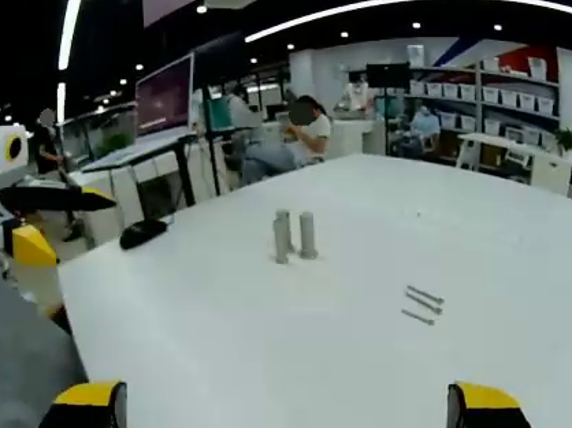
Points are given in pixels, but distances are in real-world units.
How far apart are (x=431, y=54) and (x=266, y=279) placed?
5.97m

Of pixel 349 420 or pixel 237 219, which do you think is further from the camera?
pixel 237 219

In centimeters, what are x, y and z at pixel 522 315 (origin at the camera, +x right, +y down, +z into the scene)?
(27.9, 10.3, 24.1)

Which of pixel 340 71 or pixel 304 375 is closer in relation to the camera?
pixel 304 375

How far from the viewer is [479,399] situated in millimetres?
66

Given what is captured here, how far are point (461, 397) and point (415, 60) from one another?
232.94 inches

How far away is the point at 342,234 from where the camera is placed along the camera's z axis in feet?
1.57

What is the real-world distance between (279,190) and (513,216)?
58.8 cm

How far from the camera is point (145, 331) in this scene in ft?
0.92

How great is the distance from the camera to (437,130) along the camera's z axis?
13.309 ft

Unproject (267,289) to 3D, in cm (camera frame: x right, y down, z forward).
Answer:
(-2.2, 9.2, 34.7)

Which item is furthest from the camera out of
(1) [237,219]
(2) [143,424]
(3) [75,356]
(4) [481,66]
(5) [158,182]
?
(4) [481,66]

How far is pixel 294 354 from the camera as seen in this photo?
24.2cm

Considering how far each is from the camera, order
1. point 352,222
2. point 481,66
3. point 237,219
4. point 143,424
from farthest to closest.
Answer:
point 481,66 → point 237,219 → point 352,222 → point 143,424

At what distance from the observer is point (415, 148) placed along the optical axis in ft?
13.75

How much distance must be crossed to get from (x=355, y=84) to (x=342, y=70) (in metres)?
1.18

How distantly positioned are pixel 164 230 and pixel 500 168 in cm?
478.5

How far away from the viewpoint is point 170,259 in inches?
17.69

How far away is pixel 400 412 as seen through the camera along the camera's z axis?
6.68 inches

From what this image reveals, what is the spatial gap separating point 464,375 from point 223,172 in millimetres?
2377

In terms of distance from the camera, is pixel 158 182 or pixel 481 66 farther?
pixel 481 66

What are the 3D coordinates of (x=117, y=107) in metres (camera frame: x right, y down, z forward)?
(-3.059, -2.104, 4.482)

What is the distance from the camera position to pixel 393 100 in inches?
159.36
